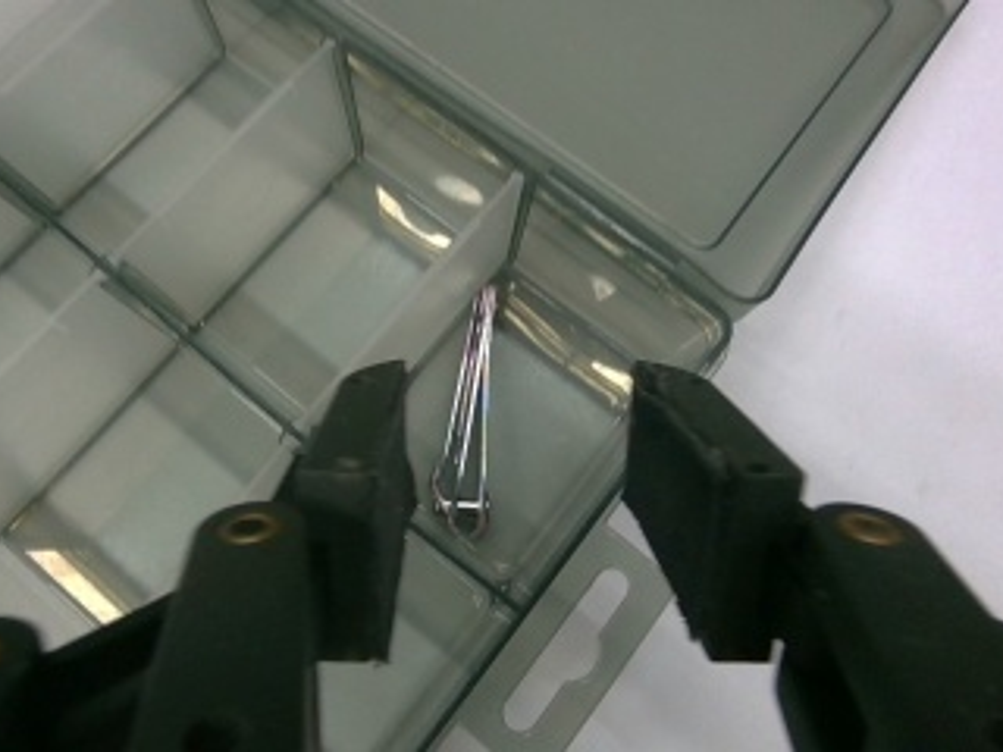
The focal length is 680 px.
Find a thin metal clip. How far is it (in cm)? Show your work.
Pixel: (474, 424)
Opposite edges: (459, 530), (468, 330)
Apparent size = sqrt((468 - 459)**2 + (530 - 330)**2) = 200 px
Real size ~ 4.7 cm
Depth = focal length * real size / apparent size = 680 * 4.7 / 200 = 16.0 cm
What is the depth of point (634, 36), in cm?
18.2
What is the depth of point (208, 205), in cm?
13.6
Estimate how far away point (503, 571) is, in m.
0.151
